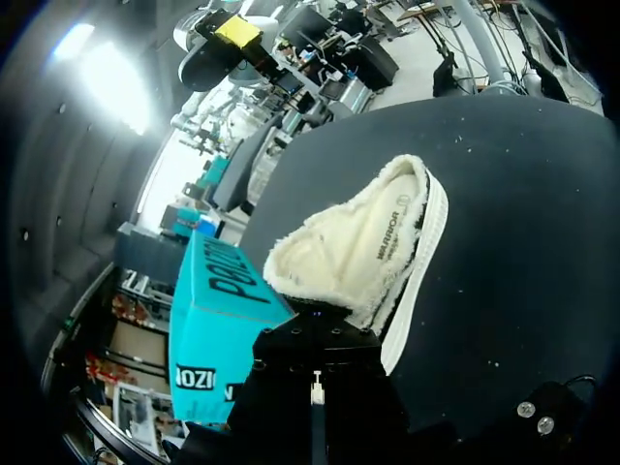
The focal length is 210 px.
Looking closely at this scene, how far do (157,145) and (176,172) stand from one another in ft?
3.00

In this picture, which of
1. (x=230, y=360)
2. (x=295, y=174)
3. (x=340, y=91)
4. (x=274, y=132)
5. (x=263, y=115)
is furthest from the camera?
(x=263, y=115)

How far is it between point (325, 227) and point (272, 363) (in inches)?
4.62

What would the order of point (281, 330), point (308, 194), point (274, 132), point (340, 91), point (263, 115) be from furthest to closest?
point (263, 115) > point (340, 91) > point (274, 132) > point (308, 194) > point (281, 330)

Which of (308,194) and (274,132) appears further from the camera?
(274,132)

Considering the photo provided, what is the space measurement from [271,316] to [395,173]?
24.2 cm

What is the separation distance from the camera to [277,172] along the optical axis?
599mm

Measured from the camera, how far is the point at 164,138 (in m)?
3.40

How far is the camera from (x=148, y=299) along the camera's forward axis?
2560mm

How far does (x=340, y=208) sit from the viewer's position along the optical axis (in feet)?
0.58

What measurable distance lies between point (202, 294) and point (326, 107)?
237.9 centimetres

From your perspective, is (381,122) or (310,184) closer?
(381,122)

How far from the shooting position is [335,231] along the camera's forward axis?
0.17 meters

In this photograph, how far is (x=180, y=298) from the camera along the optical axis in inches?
20.78

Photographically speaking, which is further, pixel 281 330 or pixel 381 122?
pixel 381 122

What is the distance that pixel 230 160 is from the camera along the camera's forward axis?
2.40 m

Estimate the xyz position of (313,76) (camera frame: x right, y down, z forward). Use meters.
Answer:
(-0.031, -1.942, 1.885)

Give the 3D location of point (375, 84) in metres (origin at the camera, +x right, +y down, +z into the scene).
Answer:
(0.622, -1.610, 1.636)

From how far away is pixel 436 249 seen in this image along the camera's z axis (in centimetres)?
17.6

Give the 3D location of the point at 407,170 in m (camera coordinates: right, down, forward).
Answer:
(0.094, -0.070, 0.188)

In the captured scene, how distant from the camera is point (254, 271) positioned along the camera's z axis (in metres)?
0.44

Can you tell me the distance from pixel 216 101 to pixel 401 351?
96.85 inches

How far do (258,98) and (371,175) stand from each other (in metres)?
3.86
